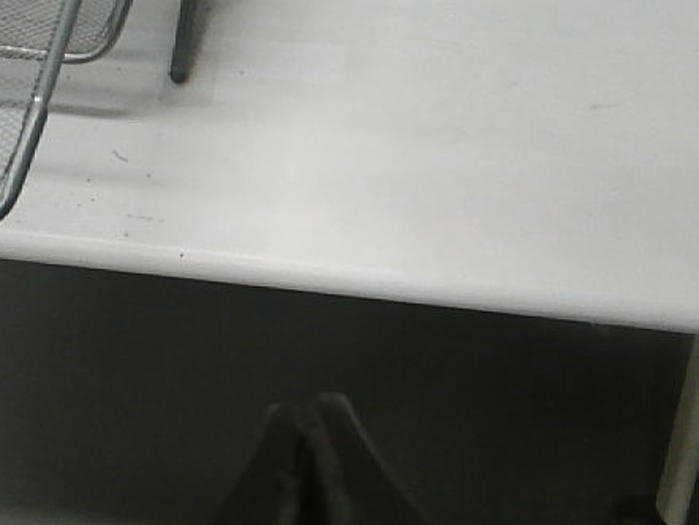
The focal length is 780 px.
the spot at pixel (160,266) range from camera: 405 mm
nearer item, the spot at pixel (332,90) vs the spot at pixel (116,294): the spot at pixel (332,90)
the spot at pixel (187,212)–the spot at pixel (479,459) distance: 744 mm
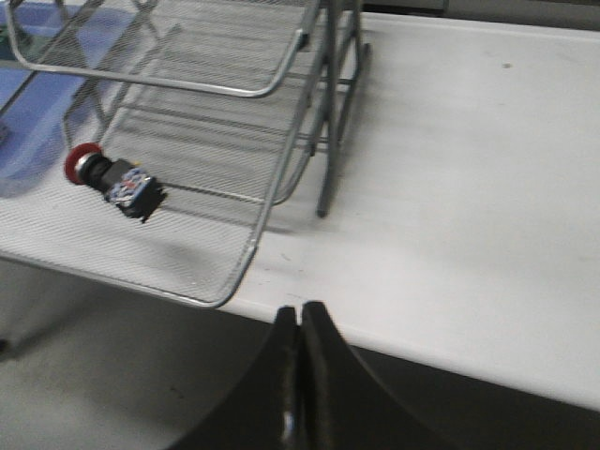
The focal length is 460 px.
the spot at pixel (142,423) range from camera: 1094 mm
nearer item, the spot at pixel (556,161) vs the spot at pixel (551,58): the spot at pixel (556,161)
the spot at pixel (556,161)–the spot at pixel (142,423) distance: 1034 mm
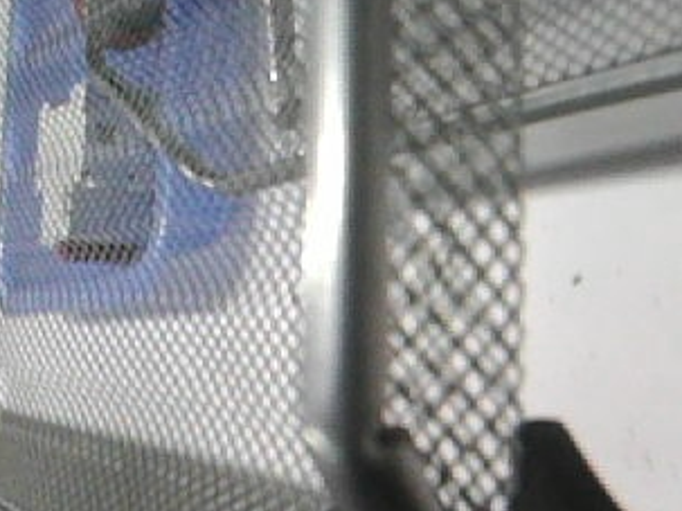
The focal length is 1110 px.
the spot at pixel (41,302) range from camera: 282 mm
nearer item, the spot at pixel (458,379) vs the spot at pixel (246,149): the spot at pixel (458,379)
the spot at pixel (368,219)–the spot at pixel (482,386) distance: 22 mm
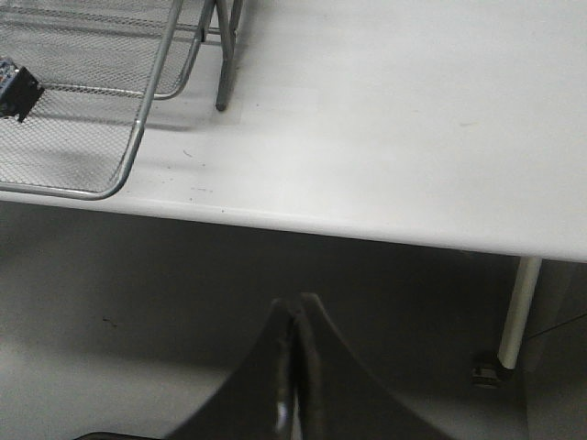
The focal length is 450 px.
the spot at pixel (136,254) range from camera: 1162 mm
nearer item, the spot at pixel (298,51) vs the spot at pixel (151,94): the spot at pixel (151,94)
the spot at pixel (298,51)–the spot at pixel (136,254) distance: 835 mm
